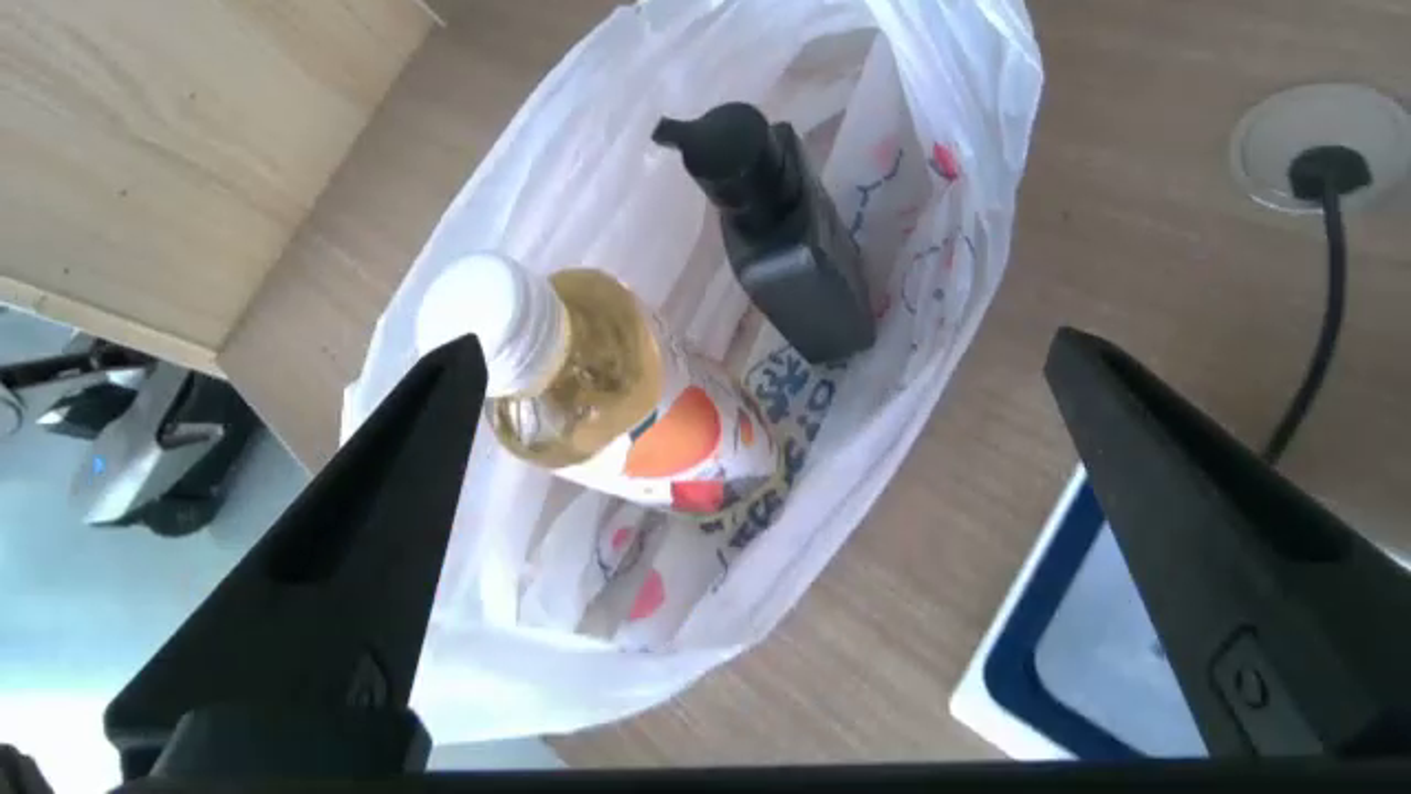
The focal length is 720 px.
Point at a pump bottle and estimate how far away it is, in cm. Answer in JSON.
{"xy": [770, 232], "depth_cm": 26.3}
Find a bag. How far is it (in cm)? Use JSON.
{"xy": [530, 640], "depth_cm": 30.4}
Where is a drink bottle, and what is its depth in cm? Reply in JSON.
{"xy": [596, 398], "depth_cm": 22.0}
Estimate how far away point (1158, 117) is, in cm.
32.6
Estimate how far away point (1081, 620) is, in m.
0.220
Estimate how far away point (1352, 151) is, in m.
0.287
